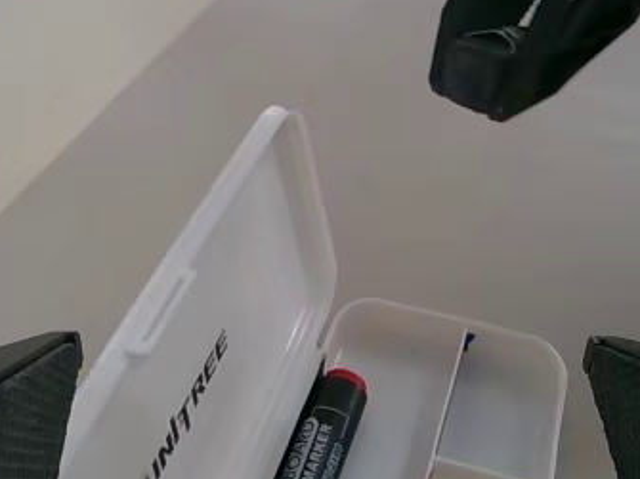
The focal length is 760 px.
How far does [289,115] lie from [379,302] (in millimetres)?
84

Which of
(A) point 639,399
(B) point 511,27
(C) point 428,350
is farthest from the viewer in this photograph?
(C) point 428,350

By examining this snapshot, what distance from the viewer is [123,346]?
143 mm

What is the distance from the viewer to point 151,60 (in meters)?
0.380

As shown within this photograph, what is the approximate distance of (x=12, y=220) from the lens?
1.002 ft

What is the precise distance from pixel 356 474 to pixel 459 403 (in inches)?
1.63

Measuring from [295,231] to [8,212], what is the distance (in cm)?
14.4

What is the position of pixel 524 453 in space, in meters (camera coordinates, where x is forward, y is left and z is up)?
(0.227, -0.062, -0.065)

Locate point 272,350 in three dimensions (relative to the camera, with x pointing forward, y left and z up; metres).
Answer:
(0.226, 0.015, -0.034)

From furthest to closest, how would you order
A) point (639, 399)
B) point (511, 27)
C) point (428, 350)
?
point (428, 350)
point (511, 27)
point (639, 399)

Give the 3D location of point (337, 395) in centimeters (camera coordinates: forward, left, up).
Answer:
(23.7, -0.5, -5.0)

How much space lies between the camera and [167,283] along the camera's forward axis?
160 mm

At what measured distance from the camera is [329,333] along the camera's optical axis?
10.09 inches

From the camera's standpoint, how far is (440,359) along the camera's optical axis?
10.00 inches

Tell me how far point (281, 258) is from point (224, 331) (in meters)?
0.041

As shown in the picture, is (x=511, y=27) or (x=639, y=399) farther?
(x=511, y=27)

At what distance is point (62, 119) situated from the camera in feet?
1.143

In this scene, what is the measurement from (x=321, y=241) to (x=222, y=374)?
0.067 metres

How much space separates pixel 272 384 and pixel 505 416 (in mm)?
75

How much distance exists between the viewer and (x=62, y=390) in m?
0.092

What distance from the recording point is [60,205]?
312 millimetres

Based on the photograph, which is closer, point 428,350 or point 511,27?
point 511,27
